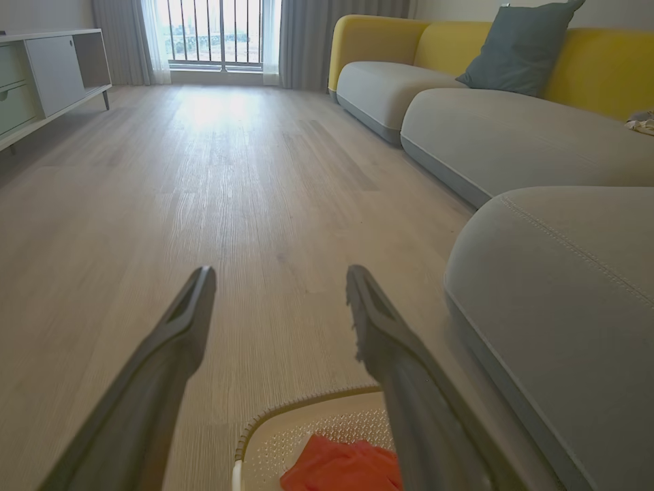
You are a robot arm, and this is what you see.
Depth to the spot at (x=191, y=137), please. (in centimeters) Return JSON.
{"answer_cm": 177.4}
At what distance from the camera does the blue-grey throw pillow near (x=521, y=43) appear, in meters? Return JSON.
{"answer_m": 1.578}
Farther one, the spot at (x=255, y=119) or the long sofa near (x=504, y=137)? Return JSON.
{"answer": "spot at (x=255, y=119)"}
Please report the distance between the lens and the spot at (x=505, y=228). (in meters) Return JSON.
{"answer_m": 0.588}
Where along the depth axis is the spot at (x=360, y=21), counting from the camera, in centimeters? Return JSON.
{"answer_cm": 249.6}
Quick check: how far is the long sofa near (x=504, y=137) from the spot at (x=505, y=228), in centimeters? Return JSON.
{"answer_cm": 68.9}
